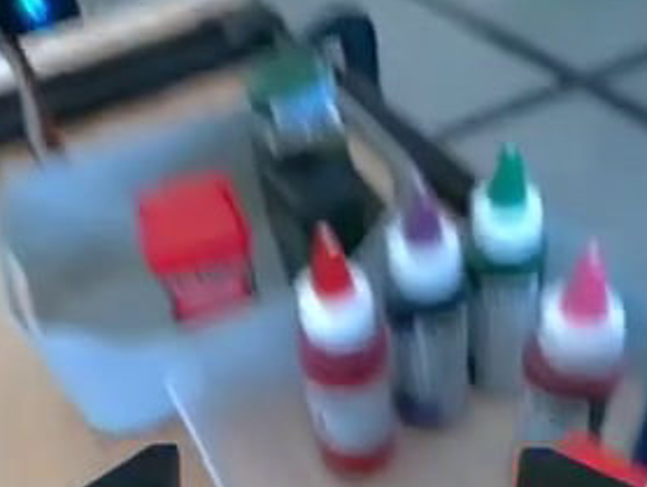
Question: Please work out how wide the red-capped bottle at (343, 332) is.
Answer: 3.3 cm

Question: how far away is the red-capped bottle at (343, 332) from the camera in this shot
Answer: 27.4 cm

